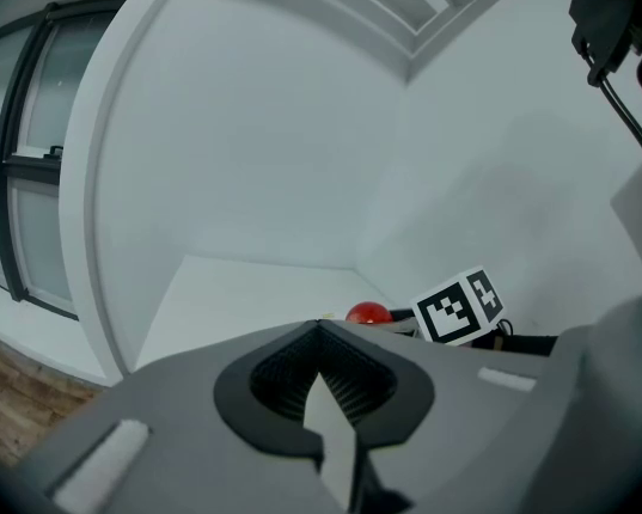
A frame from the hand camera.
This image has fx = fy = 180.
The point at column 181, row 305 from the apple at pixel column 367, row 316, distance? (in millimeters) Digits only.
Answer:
336
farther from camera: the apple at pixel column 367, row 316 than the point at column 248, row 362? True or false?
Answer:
True
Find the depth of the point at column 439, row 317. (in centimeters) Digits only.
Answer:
17
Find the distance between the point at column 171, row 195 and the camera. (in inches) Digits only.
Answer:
15
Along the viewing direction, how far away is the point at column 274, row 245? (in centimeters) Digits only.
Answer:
57
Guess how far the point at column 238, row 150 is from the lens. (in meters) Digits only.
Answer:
0.41
